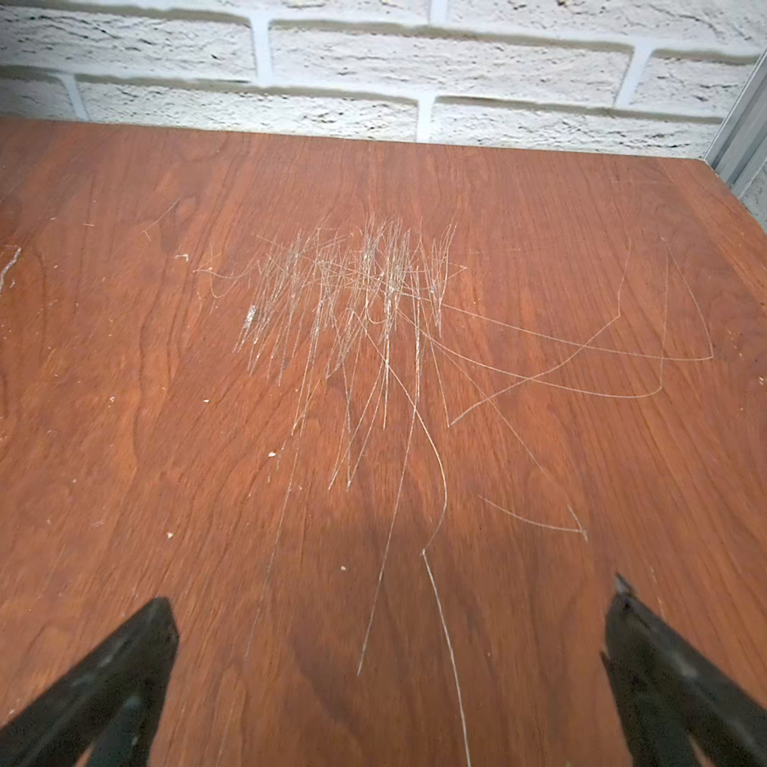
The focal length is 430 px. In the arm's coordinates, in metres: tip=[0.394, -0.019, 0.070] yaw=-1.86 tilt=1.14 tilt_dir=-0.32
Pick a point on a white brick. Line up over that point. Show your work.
White brick: pixel (318, 54)
Where the gripper would land: (394, 664)
Error right in the picture: about -0.067 m
Error up in the picture: about 0.372 m
Picture right, in the arm's axes = (cos(yaw), sin(yaw)) = (cos(-1.86), sin(-1.86)) = (-0.285, -0.958)
Picture up, in the arm's axes = (-sin(yaw), cos(yaw)) = (0.958, -0.285)
Move = error right * picture right + error up * picture up = -0.067 * (-0.285, -0.958) + 0.372 * (0.958, -0.285) = (0.375, -0.042) m
Target = tip + move = (0.394, -0.019) + (0.375, -0.042) = (0.769, -0.061) m
Length of the move = sqrt(0.375^2 + (-0.042)^2) = 0.377 m
Lined up already (within 0.02 m)? 0.377 >= 0.02, so no
